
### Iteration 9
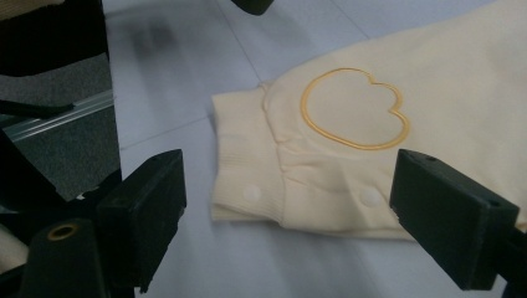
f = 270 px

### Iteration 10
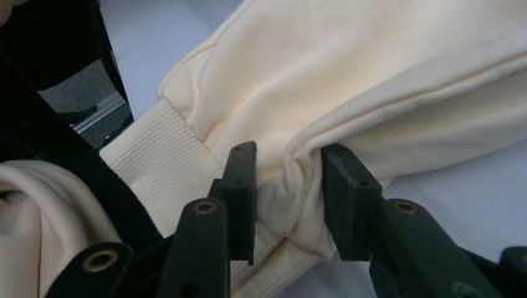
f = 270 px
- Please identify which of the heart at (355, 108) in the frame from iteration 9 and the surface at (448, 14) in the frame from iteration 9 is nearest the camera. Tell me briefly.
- The heart at (355, 108) in the frame from iteration 9 is closest.
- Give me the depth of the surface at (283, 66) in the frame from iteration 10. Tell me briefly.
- Somewhere near 10.4 centimetres.
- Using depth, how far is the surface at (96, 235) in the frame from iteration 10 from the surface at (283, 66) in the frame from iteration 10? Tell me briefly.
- My estimate is 20.1 centimetres.
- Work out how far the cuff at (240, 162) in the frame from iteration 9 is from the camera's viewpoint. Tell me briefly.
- I'd say 13.8 centimetres.
